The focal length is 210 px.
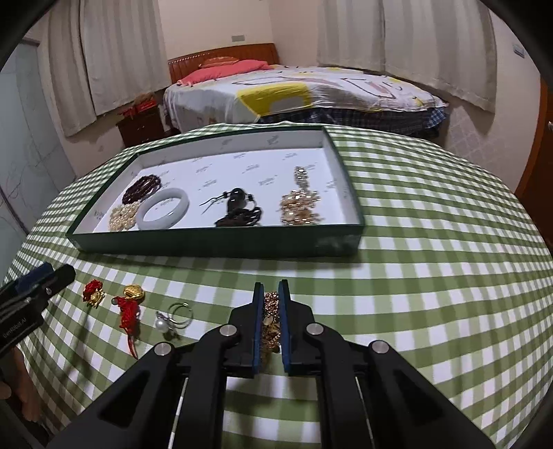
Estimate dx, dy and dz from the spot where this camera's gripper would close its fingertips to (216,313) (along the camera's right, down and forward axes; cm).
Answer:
(-3.9, 1.8, 1.1)

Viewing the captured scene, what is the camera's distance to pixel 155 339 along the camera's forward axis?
0.13m

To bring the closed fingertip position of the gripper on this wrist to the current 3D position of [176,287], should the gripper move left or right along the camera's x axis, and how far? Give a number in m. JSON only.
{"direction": "left", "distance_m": 0.077}

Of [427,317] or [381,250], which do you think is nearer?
[427,317]

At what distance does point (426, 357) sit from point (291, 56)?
2877mm

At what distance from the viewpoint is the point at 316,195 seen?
18.3cm

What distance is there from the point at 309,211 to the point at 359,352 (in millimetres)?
137

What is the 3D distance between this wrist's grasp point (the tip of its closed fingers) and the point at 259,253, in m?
0.04

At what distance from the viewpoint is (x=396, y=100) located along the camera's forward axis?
69.6 centimetres

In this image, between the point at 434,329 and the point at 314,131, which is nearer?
the point at 434,329

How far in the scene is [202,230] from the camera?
0.484 feet

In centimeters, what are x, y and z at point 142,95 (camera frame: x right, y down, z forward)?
(-129.9, -143.5, 149.9)

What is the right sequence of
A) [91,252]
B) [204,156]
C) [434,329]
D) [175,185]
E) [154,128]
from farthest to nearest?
[154,128] → [204,156] → [175,185] → [91,252] → [434,329]

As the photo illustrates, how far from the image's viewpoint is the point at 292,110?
519 millimetres

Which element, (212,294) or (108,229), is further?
(108,229)

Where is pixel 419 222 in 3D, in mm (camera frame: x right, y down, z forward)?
(153, -15, 178)

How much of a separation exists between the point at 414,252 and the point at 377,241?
0.121 feet

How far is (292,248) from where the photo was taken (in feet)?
0.52

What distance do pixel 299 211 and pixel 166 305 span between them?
0.14 m

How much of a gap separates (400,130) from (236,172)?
3.189 feet

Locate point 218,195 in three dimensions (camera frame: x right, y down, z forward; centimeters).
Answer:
(-5.9, -4.7, 23.5)

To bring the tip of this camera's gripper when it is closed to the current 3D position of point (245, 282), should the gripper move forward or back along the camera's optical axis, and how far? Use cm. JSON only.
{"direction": "forward", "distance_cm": 2.7}

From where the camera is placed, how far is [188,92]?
86.0 centimetres

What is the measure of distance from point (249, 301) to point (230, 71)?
2.19 meters

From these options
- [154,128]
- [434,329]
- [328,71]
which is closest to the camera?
[434,329]

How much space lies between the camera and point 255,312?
0.279 ft

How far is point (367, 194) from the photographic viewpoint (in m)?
0.21
